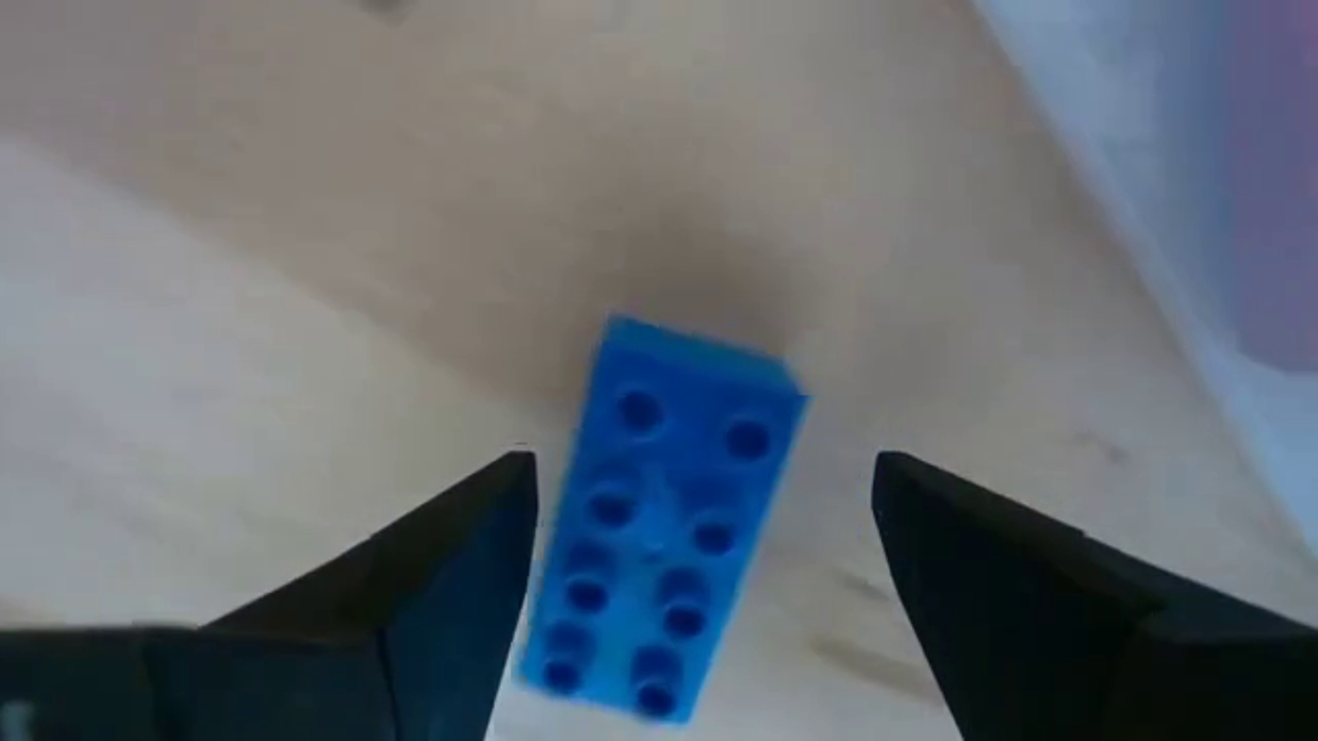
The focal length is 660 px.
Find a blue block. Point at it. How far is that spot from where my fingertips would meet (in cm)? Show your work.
Where the fingertips would meet: pixel (722, 477), depth ~ 10.9 cm
Blue block: pixel (664, 513), depth ~ 10.3 cm
Ahead = object depth - fingertip depth = 10.3 - 10.9 = -0.6 cm
Right of the fingertips ~ -1.0 cm
Down from the fingertips ~ 0.5 cm
Total distance = sqrt(ahead**2 + right**2 + down**2) = sqrt((-0.6)**2 + (-1.0)**2 + 0.5**2) = 1.3 cm
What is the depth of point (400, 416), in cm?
12.0
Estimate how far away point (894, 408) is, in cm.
11.5
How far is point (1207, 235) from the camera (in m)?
0.105
